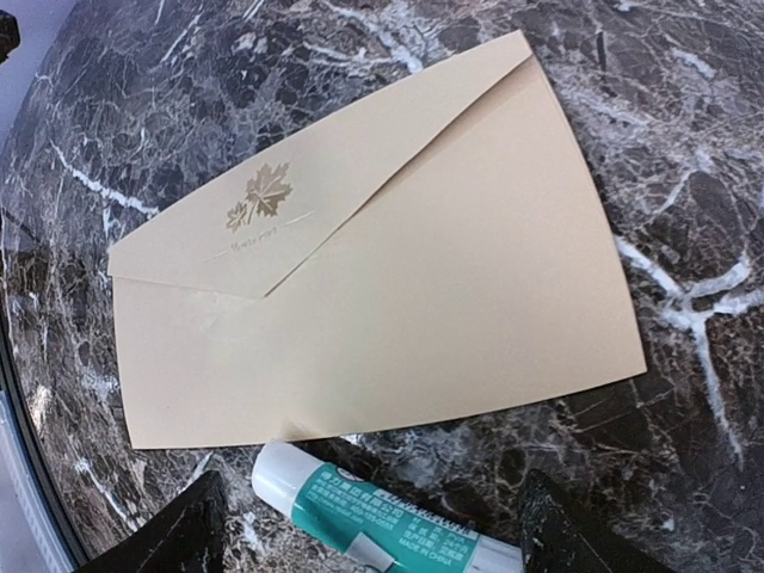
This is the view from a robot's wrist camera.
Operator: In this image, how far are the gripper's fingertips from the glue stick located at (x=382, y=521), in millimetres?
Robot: 12 millimetres
